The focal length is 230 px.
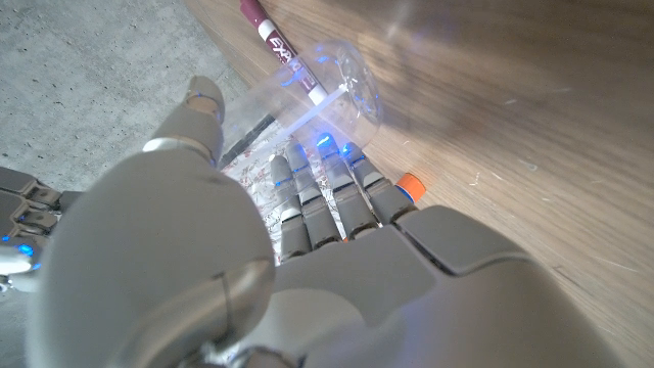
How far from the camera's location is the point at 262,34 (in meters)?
0.239

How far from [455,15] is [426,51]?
2.3 cm

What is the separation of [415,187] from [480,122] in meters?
0.117

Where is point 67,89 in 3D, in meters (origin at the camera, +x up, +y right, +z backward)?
(0.236, -0.654, -0.590)

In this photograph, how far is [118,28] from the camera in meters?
0.585

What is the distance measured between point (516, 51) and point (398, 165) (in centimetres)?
16.4

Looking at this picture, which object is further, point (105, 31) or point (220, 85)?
point (220, 85)

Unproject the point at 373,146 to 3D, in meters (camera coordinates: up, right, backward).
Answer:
(0.045, 0.060, -0.265)

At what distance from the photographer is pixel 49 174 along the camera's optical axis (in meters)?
0.663

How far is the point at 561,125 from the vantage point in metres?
0.089

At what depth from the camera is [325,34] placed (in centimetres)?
17.7

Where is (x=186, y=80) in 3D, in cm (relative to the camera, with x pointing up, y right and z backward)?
(32.5, -43.9, -74.2)

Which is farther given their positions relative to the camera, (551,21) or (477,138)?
(477,138)

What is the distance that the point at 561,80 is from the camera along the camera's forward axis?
0.079 meters

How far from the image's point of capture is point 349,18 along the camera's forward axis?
0.143 metres

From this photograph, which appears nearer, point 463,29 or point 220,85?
point 463,29

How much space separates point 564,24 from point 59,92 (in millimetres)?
921

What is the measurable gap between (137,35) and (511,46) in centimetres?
84.2

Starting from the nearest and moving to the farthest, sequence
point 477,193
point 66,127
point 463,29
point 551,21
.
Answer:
point 551,21 → point 463,29 → point 477,193 → point 66,127

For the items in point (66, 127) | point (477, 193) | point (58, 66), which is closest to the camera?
point (477, 193)

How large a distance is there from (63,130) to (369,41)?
888 mm

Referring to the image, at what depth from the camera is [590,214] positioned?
4.20 inches

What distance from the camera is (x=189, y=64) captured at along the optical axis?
722mm
